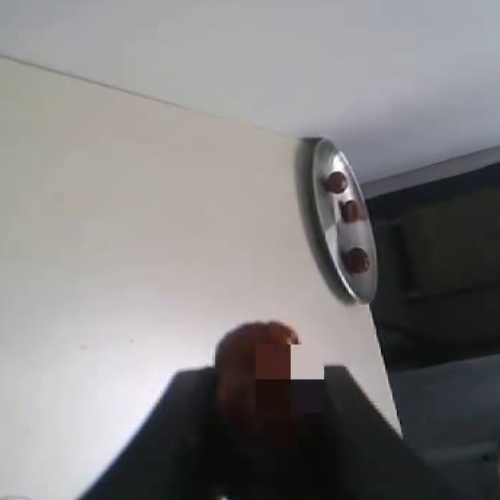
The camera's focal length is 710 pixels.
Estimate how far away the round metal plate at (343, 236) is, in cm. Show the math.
Physical span ≈ 19.6 cm
Edge pixels: (321, 140), (362, 302)
Span in the image = √((362 - 321)² + (302 - 140)²) = 167 px
Distance from the camera = focal length × physical span / span in the image = 710 × 19.6 / 167 = 83.3 cm
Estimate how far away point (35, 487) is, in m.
0.327
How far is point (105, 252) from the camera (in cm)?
42.1
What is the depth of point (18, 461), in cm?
32.2
